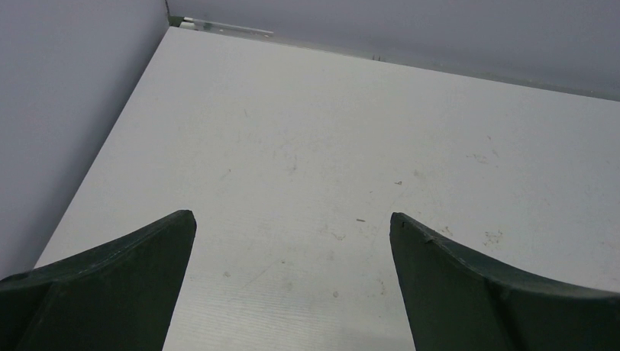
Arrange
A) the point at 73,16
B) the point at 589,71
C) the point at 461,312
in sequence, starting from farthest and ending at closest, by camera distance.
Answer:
the point at 589,71 → the point at 73,16 → the point at 461,312

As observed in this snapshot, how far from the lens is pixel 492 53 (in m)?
0.675

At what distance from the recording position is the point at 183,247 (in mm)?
134

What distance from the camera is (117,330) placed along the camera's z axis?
0.285 feet

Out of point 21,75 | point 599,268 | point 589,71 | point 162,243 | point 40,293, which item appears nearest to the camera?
point 40,293

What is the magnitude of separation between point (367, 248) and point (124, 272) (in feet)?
1.263

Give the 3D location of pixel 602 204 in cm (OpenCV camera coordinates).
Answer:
(46.5, 4.7, 53.0)

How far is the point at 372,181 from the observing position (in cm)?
50.6

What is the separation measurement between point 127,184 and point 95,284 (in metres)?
0.431

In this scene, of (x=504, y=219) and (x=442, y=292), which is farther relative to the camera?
(x=504, y=219)

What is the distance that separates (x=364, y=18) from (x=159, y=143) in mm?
447

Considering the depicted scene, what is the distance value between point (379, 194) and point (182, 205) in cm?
28.3

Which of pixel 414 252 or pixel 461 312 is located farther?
pixel 414 252

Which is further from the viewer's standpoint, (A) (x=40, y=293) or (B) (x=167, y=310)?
(B) (x=167, y=310)

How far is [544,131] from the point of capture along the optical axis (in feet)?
1.993

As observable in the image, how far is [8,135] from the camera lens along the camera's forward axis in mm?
345

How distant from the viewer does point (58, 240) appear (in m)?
0.404

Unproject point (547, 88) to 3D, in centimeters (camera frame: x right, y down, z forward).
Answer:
(50.4, -18.4, 70.8)

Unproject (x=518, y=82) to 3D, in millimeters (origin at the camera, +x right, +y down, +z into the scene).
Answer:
(443, -197, 709)

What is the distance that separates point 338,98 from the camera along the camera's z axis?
0.593 meters

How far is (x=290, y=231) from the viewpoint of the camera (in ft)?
1.464

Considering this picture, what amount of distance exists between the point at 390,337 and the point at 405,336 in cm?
1.8

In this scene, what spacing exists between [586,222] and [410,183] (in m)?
0.275
